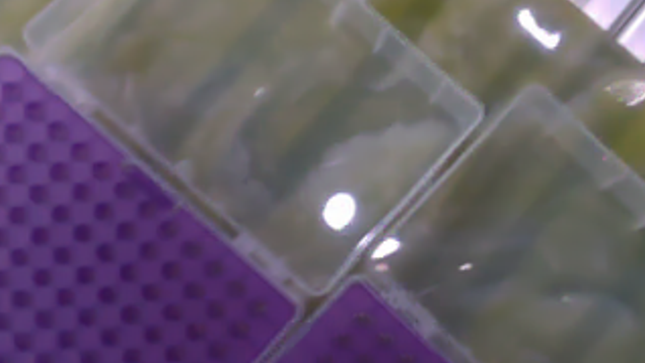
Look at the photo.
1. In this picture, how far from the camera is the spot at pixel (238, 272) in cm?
Around 28 cm.
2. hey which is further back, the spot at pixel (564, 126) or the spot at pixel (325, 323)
The spot at pixel (564, 126) sits farther back.
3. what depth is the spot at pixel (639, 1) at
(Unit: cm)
Around 32 cm.
